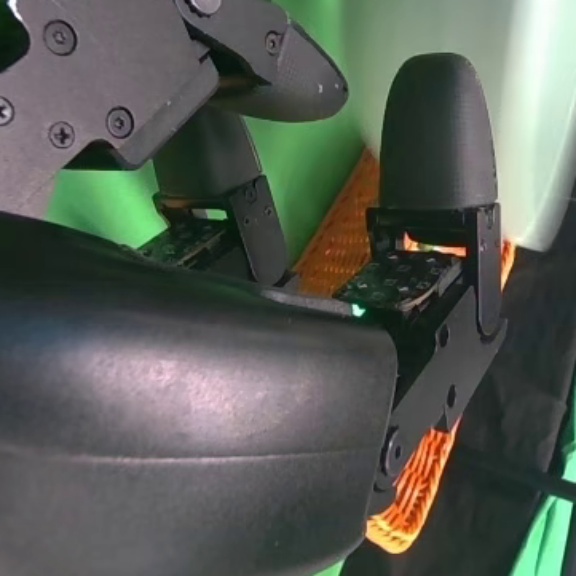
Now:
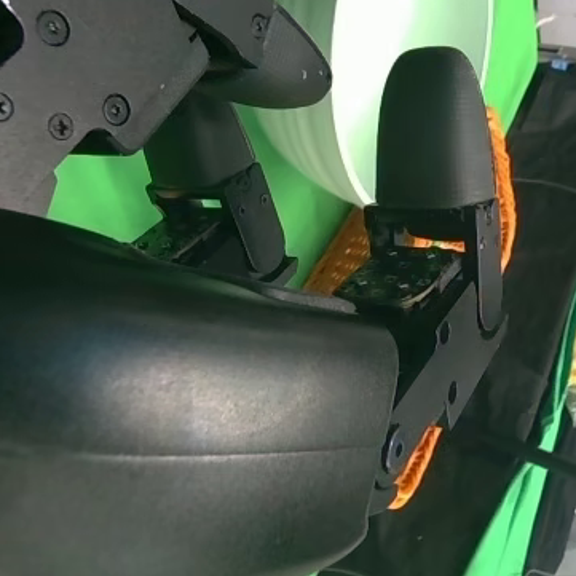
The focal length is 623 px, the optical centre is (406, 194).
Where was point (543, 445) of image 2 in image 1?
[566, 476]
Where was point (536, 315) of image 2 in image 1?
[549, 334]
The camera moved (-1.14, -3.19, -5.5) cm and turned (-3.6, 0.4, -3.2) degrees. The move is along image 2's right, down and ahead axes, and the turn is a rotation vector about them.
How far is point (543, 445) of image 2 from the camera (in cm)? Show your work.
Same point in image 1: (566, 476)
Lens distortion: small
With the camera's turn undone = (566, 476) rotated by (3.6, -0.4, 3.2) degrees = (543, 438)
Parallax in y = 438 − 445 = -7 px, too small to triangulate
Depth by eye ≈ 100.2 cm
